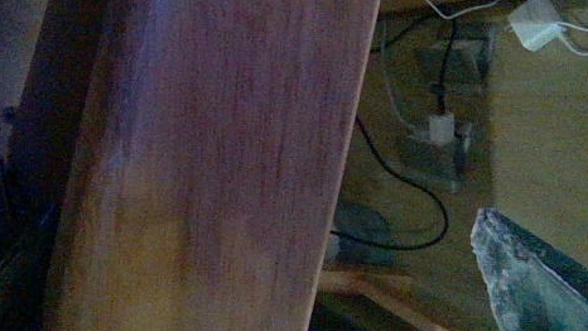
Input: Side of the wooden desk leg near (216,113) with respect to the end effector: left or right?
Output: Left.
